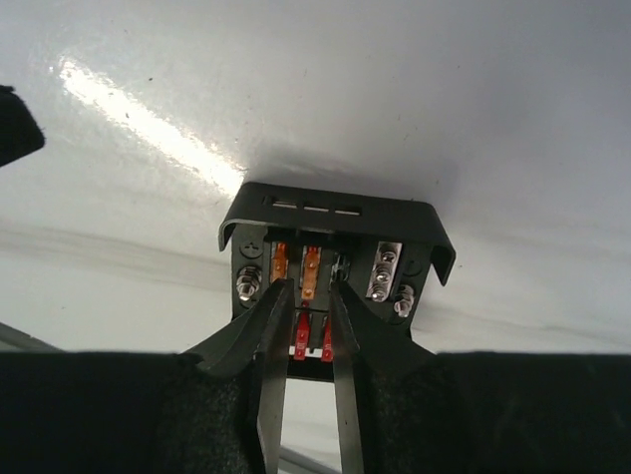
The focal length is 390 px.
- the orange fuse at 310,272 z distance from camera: 0.157 m
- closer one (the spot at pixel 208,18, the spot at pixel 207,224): The spot at pixel 208,18
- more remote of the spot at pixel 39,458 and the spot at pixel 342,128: The spot at pixel 342,128
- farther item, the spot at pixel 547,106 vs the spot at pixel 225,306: The spot at pixel 225,306
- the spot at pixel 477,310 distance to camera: 0.204 m
